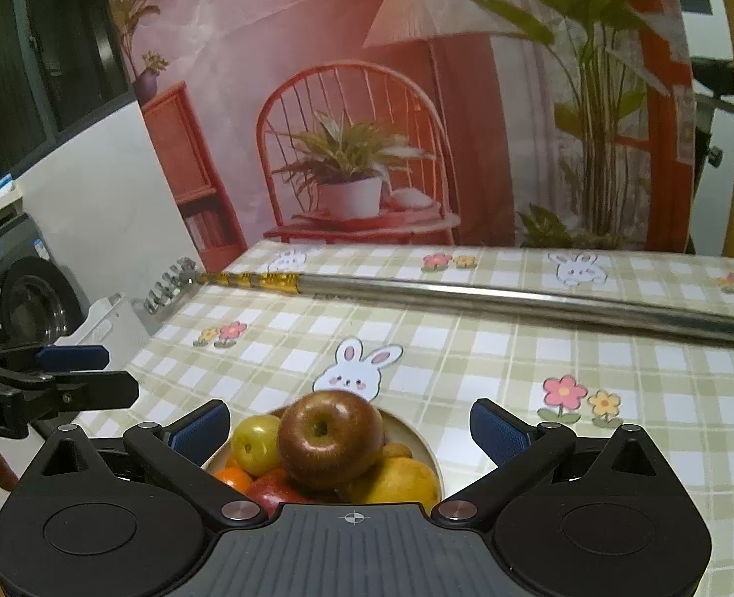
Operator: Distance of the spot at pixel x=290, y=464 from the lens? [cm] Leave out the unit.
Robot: 19.3
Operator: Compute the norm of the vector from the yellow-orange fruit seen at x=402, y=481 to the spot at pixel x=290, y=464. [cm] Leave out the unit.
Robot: 6.8
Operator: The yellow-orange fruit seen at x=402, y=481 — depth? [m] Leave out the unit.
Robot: 0.203
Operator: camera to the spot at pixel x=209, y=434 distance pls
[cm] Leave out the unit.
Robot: 10.6
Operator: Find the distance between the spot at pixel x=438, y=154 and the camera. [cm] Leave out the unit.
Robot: 65.6
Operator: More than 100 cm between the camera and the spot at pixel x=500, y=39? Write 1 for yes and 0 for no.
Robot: 0
